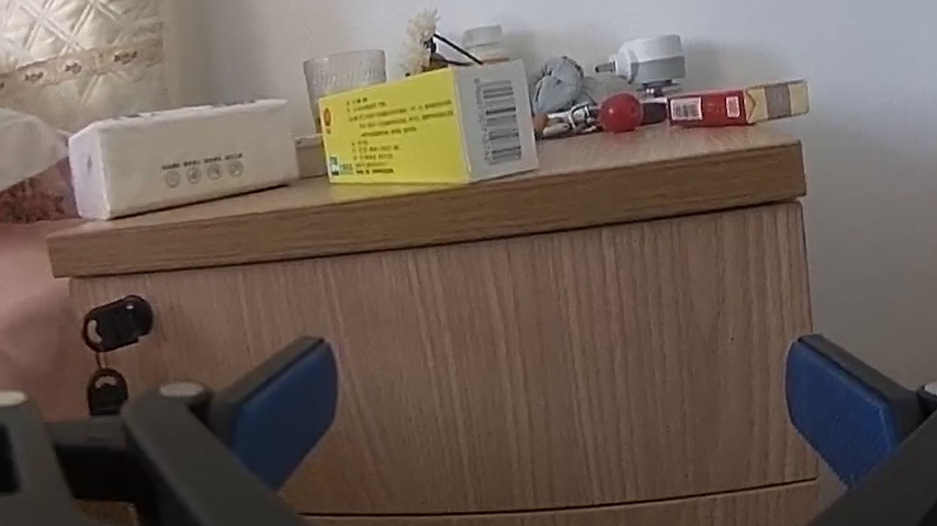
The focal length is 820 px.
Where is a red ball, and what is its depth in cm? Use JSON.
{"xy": [623, 110], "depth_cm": 58.8}
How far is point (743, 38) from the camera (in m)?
0.807
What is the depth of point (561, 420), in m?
0.377
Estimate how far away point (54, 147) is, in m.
0.552
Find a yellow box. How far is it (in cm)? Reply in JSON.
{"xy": [452, 124], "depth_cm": 36.0}
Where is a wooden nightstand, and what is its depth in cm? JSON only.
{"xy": [562, 346], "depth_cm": 37.4}
